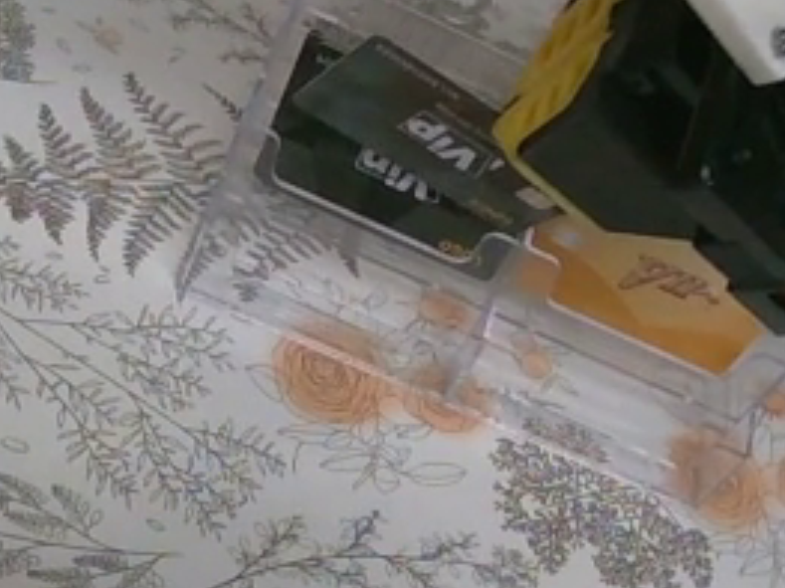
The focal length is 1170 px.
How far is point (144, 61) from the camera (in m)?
0.435
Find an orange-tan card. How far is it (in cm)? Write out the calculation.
Position in the image: (673, 305)
Edges: (535, 236), (755, 337)
Size in pixels = √((755 − 535)² + (337 − 236)²) = 242 px
True size ≈ 8.3 cm
Depth = focal length × true size ÷ size in pixels = 1170 × 8.3 ÷ 242 = 40.1 cm
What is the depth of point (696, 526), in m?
0.405
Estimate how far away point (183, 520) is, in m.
0.345
